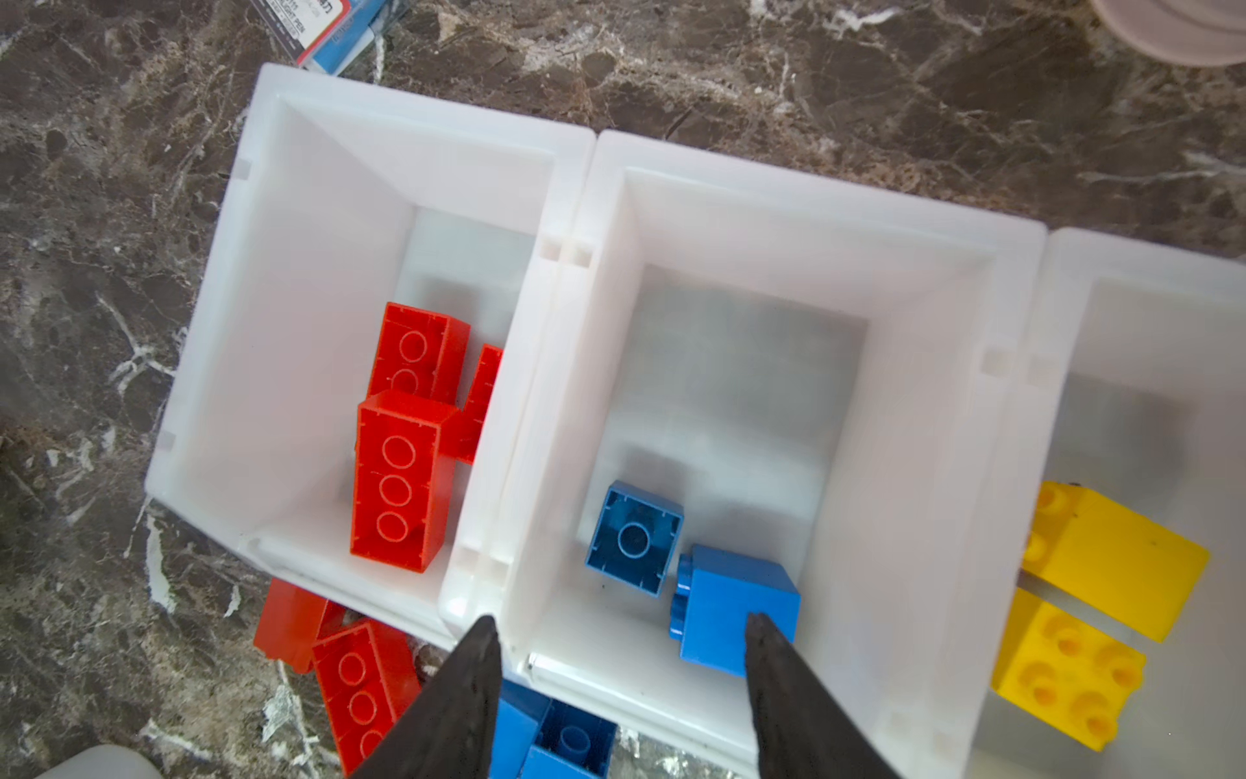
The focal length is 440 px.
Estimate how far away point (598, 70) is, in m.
0.213
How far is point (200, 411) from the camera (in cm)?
14.7
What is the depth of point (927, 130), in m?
0.189
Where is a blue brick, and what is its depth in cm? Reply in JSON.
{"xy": [642, 520], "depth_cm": 17.5}
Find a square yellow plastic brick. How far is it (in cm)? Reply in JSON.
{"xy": [1118, 561], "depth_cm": 14.1}
